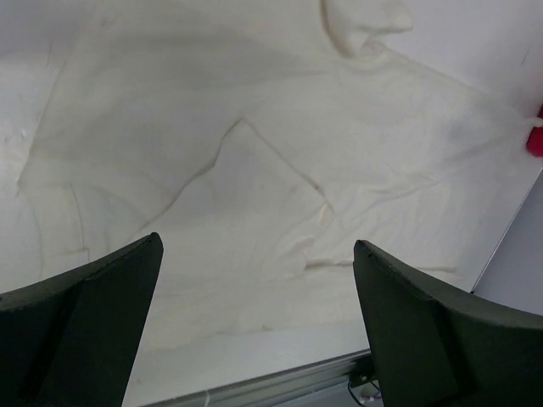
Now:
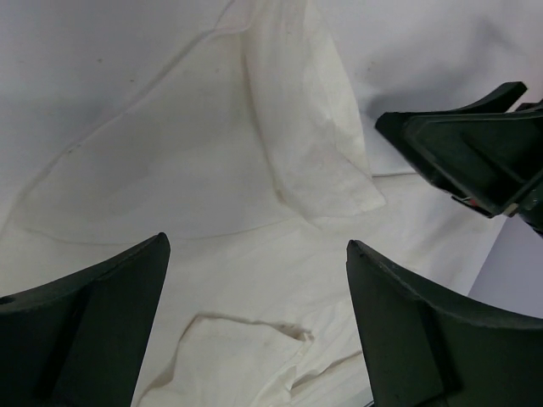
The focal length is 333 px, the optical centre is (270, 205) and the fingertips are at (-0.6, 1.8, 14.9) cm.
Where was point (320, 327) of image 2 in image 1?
[340, 208]
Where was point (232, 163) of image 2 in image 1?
out of view
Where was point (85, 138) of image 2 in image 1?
out of view
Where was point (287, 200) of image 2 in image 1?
[328, 29]
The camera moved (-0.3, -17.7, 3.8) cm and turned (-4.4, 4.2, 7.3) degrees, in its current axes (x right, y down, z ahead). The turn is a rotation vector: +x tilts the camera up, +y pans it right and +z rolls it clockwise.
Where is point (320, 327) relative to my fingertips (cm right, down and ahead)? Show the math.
Match in image 1: (340, 208)
Lens distortion: small
Without the rotation = (340, 208) rotated by (4.4, -4.2, -7.3) degrees = (313, 175)
Disparity in y = 175 - 327 = -152 px
Pixels from centre = 175 - 205 = -30 px
Depth = (focal length * move down - pixels from centre * move ahead) / disparity = (333 * (-17.7) - (-30) * 3.8) / (-152) = (-5894.1 - (-114)) / (-152) = -5780.1 / (-152) = 38.0 cm
Right of the camera = (x - centre x) * depth / focal length = (320 - 270) * 38.0 / 333 = 5.7 cm
Down from the camera = (y - centre y) * depth / focal length = (327 - 205) * 38.0 / 333 = 13.9 cm
Offset = (right, down, depth) - fingertips = (5.7, 13.9, 38.0) - (-0.6, 1.8, 14.9) = (6.3, 12.1, 23.1) cm
Is that point where the fingertips would close? no
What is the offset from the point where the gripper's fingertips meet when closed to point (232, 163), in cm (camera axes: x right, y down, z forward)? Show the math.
Match in image 1: out of view, so can't triangulate
Depth by eye ~ 21.4 cm
Right of the camera = (x - centre x) * depth / focal length = (232 - 270) * 21.4 / 333 = -2.4 cm
Down from the camera = (y - centre y) * depth / focal length = (163 - 205) * 21.4 / 333 = -2.7 cm
Offset = (right, down, depth) - fingertips = (-2.4, -2.7, 21.4) - (-0.6, 1.8, 14.9) = (-1.8, -4.5, 6.5) cm
Is that point where the fingertips would close? no
